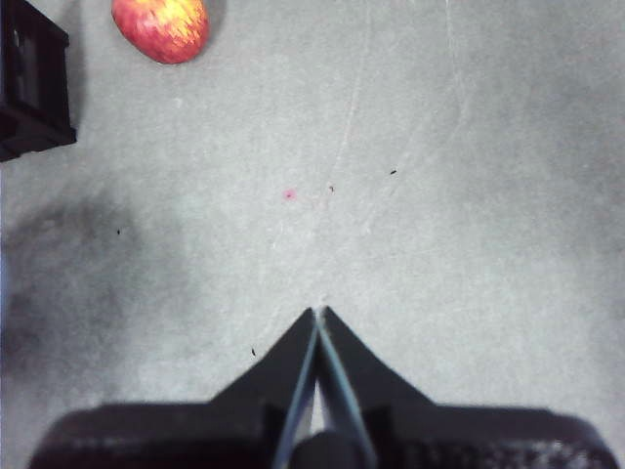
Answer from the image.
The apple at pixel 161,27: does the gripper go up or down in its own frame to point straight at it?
up

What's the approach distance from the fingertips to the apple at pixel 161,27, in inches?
approximately 10.8 inches

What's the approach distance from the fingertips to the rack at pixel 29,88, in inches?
approximately 11.0 inches

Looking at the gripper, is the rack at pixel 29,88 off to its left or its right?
left

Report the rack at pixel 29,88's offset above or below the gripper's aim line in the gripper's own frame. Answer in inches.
up: 2.0 inches

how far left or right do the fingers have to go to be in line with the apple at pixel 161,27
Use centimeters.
left: 12.6 centimeters

